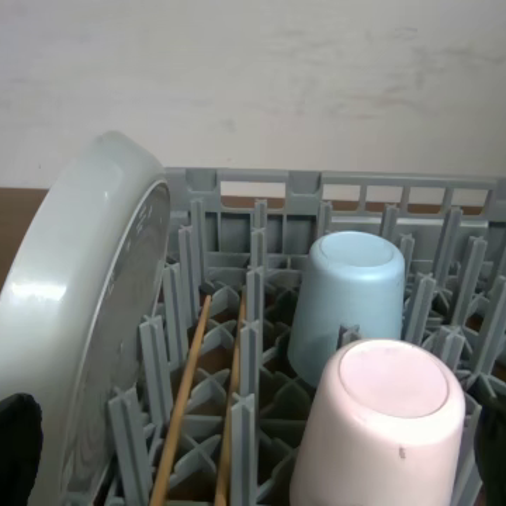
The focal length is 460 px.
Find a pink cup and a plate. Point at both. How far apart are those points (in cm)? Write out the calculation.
Pink cup: at (381, 413), depth ≈ 17.1 cm
Plate: at (78, 294), depth ≈ 12.6 cm
Gap across the image ≈ 10.8 cm
Depth gap = 17.1 − 12.6 = 4.5 cm
Straight-line distance = √(gap across the image² + depth gap²) = √(10.8² + 4.5²) = 11.7 cm
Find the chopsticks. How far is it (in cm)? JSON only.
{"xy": [186, 387], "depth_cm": 29.6}
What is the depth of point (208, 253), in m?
0.446
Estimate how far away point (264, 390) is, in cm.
31.3
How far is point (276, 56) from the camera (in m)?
0.541
